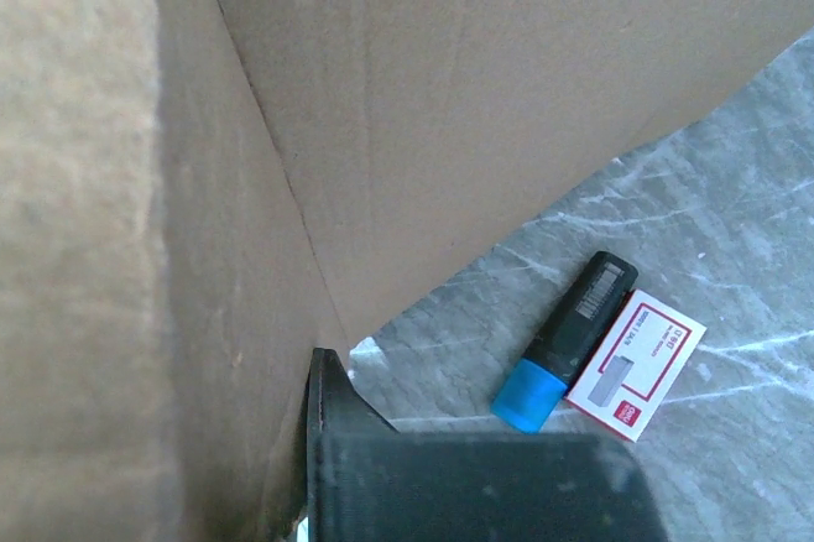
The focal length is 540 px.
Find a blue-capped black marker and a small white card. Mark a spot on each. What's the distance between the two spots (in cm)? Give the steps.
Blue-capped black marker: at (565, 340), depth ≈ 27.5 cm
Small white card: at (637, 365), depth ≈ 26.5 cm
Gap in the image plane ≈ 3.4 cm
Depth gap = 27.5 - 26.5 = 1.0 cm
Total distance = sqrt(gap in the image plane^2 + depth gap^2) = sqrt(3.4^2 + 1.0^2) = 3.5 cm
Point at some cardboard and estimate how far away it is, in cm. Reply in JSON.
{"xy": [46, 248], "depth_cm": 4.0}
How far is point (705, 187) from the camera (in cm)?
29.3
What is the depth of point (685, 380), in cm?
27.3
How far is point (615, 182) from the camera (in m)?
0.303
